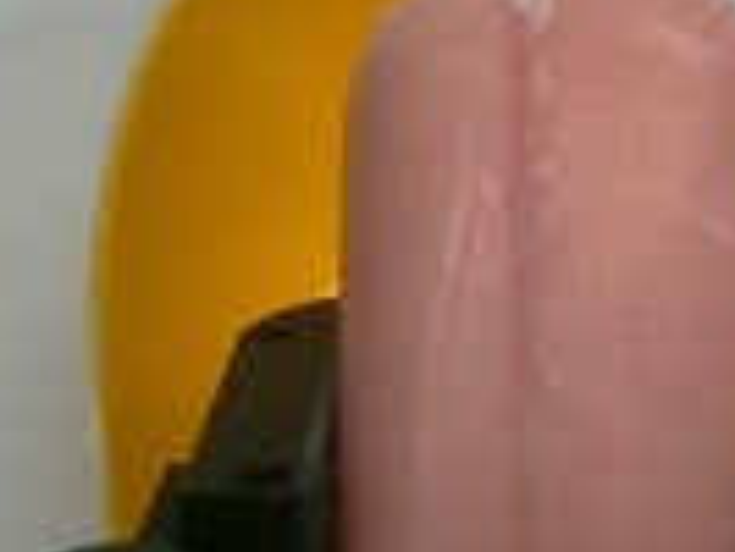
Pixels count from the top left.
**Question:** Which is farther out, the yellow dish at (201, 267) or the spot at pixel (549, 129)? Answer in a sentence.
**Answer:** The yellow dish at (201, 267) lies farther out.

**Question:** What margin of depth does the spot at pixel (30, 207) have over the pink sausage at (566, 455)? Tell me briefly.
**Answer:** About 10 cm.

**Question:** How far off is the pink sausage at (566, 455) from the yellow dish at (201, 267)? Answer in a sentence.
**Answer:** I'd say 6 cm.

